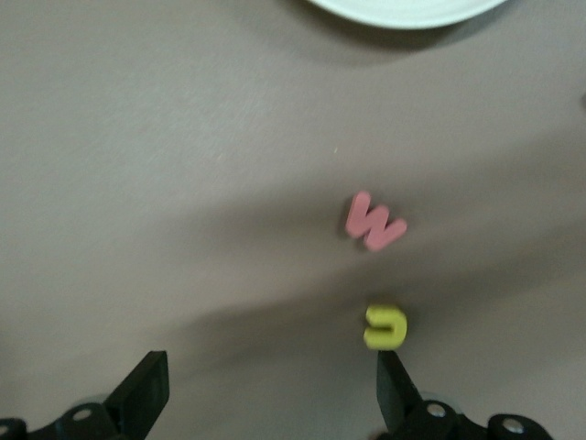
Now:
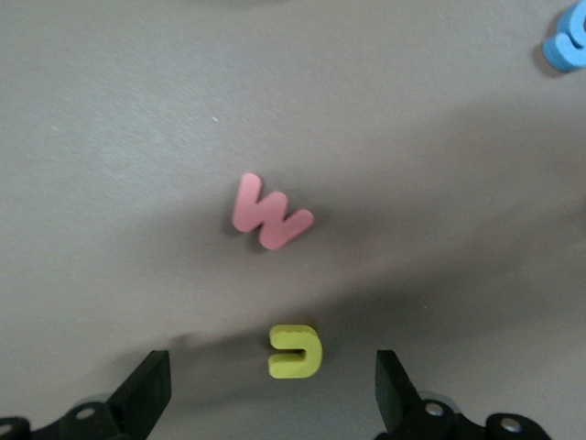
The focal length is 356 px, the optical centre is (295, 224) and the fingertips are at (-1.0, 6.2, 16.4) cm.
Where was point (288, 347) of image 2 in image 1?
[381, 325]
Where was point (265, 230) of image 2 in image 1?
[370, 235]
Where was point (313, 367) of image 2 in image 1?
[399, 340]
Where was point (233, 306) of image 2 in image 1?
[340, 292]
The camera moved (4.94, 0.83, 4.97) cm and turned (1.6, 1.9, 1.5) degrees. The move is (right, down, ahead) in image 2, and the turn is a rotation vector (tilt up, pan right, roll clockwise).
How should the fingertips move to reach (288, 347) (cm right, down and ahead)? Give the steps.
Same point in image 1: (381, 325)
Lens distortion: small
Without the rotation = (381, 325) rotated by (-1.6, -1.9, -1.5) degrees = (372, 333)
Shift in x = 372 - 288 = 84 px
Pixels from centre = 372 - 295 = 77 px
Depth = (focal length × move right - pixels from centre × move ahead) / shift = (356 × 4.94 - 77 × 4.97) / 84 = (1758.64 - 382.69) / 84 = 1375.95 / 84 = 16.4 cm
Right of the camera = (x - centre x) × depth / focal length = (288 - 295) × 16.4 / 356 = -0.3 cm
Down from the camera = (y - centre y) × depth / focal length = (347 - 224) × 16.4 / 356 = 5.7 cm
Offset = (right, down, depth) - fingertips = (-0.3, 5.7, 16.4) - (-1.0, 6.2, 16.4) = (0.7, -0.5, 0.0) cm
Between the fingers? yes
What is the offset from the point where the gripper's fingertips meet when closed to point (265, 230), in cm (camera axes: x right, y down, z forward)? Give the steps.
Same point in image 1: (370, 235)
Lens distortion: small
Without the rotation = (370, 235) rotated by (-1.6, -1.9, -1.5) degrees = (358, 243)
Shift in x = 358 - 265 = 93 px
Pixels from centre = 358 - 295 = 63 px
Depth = (focal length × move right - pixels from centre × move ahead) / shift = (356 × 4.94 - 63 × 4.97) / 93 = (1758.64 - 313.11) / 93 = 1445.53 / 93 = 15.5 cm
Right of the camera = (x - centre x) × depth / focal length = (265 - 295) × 15.5 / 356 = -1.3 cm
Down from the camera = (y - centre y) × depth / focal length = (230 - 224) × 15.5 / 356 = 0.3 cm
Offset = (right, down, depth) - fingertips = (-1.3, 0.3, 15.5) - (-1.0, 6.2, 16.4) = (-0.3, -5.9, -0.9) cm
Between the fingers? no
